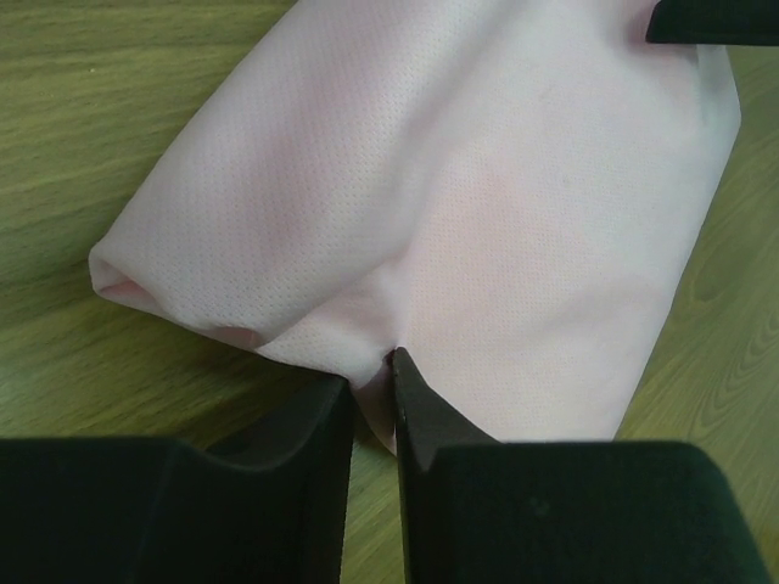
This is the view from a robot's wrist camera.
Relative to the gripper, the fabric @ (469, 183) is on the right.
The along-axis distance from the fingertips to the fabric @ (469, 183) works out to 47 millimeters.
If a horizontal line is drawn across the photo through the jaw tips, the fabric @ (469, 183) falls above it.
